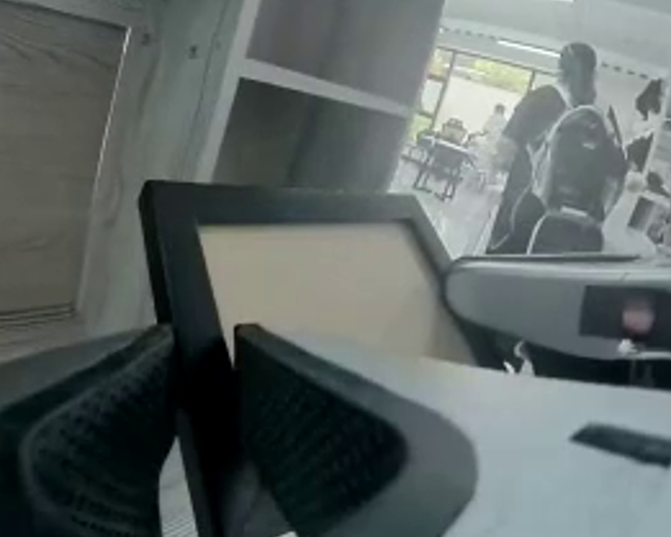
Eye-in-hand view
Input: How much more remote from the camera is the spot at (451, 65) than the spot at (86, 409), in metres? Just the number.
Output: 4.030
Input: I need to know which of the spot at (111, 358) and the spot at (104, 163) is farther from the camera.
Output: spot at (104, 163)
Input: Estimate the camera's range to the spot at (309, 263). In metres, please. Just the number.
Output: 0.143
